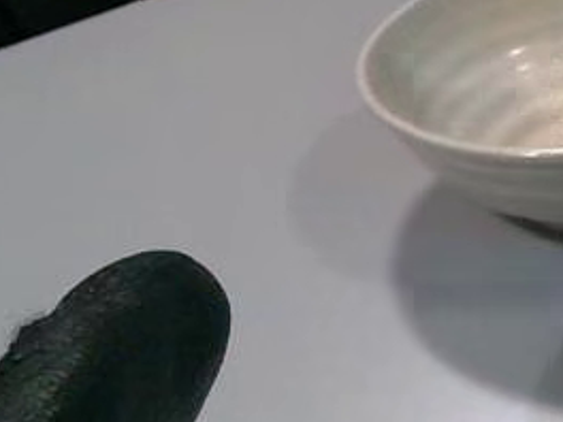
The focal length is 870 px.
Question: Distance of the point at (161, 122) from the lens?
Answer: 445 millimeters

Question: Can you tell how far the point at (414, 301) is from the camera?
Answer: 282 millimeters

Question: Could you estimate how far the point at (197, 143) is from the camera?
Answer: 414 millimeters

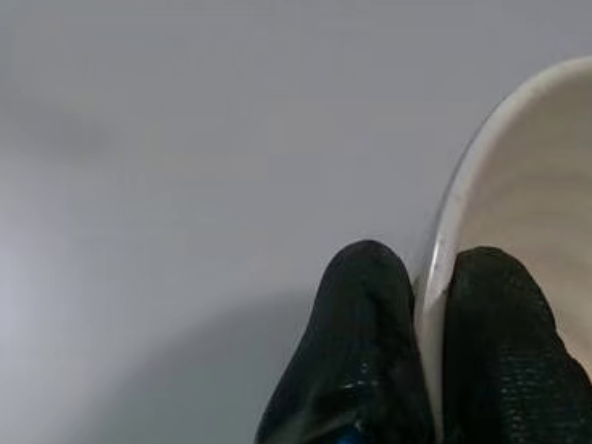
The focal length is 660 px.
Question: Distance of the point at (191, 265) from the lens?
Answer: 204 millimeters

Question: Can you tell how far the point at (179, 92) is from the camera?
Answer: 253 millimeters

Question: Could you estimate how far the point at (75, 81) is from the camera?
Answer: 249 millimeters

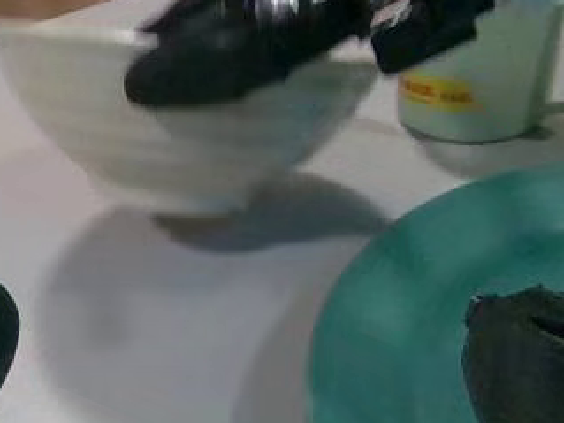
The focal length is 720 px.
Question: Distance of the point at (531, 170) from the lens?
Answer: 289 millimeters

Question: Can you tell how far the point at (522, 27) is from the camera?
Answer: 321 millimeters

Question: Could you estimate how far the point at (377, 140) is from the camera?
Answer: 368 millimeters

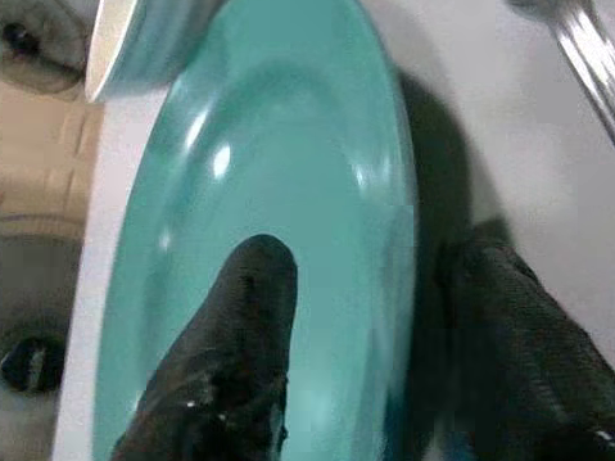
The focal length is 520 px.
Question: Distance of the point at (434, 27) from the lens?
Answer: 134 millimeters

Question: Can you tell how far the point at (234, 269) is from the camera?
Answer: 87 millimeters

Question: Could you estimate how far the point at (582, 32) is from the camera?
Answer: 94 millimeters

